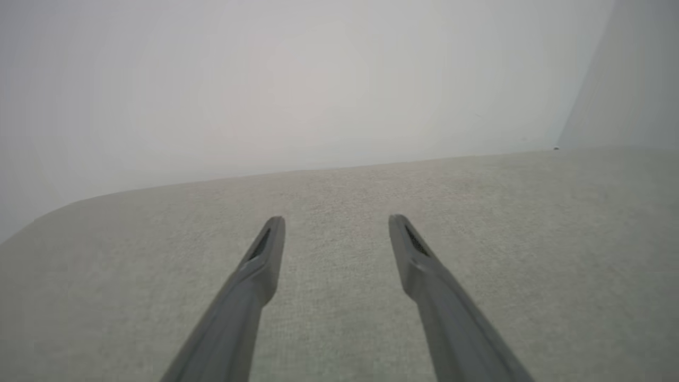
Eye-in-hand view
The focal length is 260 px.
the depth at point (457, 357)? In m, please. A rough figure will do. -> roughly 0.05 meters
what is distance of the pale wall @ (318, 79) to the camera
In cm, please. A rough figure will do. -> roughly 47 centimeters
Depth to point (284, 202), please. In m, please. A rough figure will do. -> roughly 0.30 meters
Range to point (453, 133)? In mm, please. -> roughly 584 millimeters
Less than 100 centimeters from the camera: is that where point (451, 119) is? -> yep
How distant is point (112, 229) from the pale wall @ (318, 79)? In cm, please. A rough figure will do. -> roughly 37 centimeters
